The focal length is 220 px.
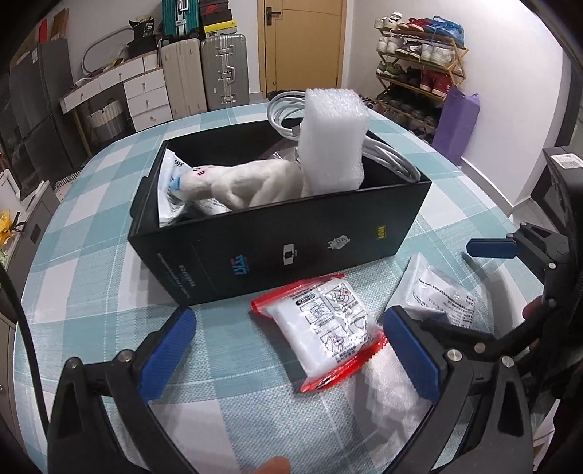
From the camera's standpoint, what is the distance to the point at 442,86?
85.9cm

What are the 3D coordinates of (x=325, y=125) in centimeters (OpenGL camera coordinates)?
(1.4, 4.5, -7.8)

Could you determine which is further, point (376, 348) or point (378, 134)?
point (378, 134)

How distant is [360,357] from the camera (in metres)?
0.109

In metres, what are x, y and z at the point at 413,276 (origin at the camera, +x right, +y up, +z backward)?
(0.094, -0.026, -0.151)

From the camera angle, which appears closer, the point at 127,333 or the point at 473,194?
the point at 127,333

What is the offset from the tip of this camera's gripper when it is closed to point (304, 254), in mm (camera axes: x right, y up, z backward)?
(8, 28, -3)

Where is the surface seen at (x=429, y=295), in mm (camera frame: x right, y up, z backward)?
(103, -40, -141)

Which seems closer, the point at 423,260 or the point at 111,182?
the point at 423,260

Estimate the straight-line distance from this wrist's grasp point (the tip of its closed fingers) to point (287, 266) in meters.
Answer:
0.022

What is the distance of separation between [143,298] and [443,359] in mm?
190

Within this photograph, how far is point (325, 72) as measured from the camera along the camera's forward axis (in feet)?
6.324

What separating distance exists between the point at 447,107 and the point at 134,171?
1447 millimetres

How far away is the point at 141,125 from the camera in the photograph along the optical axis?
1358mm

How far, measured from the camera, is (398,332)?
0.300ft

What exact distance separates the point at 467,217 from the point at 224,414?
0.310 meters

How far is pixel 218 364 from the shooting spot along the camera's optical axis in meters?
0.118

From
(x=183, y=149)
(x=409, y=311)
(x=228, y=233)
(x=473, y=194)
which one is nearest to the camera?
(x=228, y=233)

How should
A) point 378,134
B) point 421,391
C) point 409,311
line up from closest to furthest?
point 421,391 < point 409,311 < point 378,134

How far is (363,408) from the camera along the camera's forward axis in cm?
10.0

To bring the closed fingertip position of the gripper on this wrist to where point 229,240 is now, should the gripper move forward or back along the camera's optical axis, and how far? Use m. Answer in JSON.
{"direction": "back", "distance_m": 0.024}

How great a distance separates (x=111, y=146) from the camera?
1.195ft

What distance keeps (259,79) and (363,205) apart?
2379mm

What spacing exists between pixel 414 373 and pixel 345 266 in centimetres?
9.9

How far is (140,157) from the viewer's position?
0.979 ft

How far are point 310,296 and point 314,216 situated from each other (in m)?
0.046

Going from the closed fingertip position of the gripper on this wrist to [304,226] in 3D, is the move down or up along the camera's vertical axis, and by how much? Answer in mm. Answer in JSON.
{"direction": "up", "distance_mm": 43}
